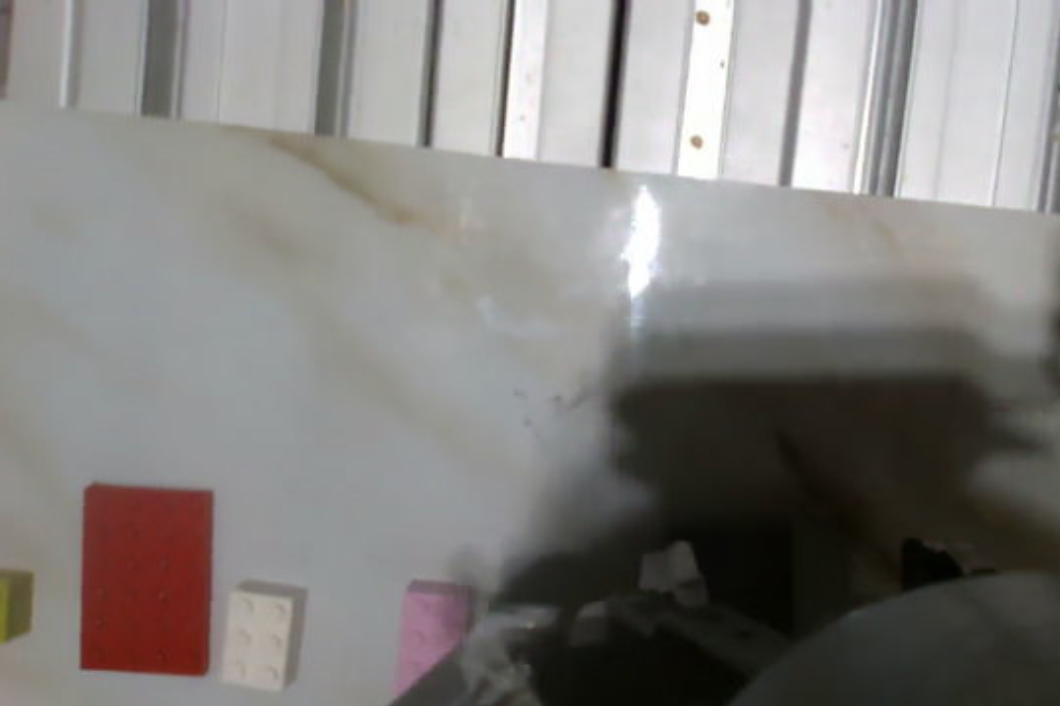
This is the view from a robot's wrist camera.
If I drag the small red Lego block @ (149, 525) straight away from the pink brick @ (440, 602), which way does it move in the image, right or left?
left
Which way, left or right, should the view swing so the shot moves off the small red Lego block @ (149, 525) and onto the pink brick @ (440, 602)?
right
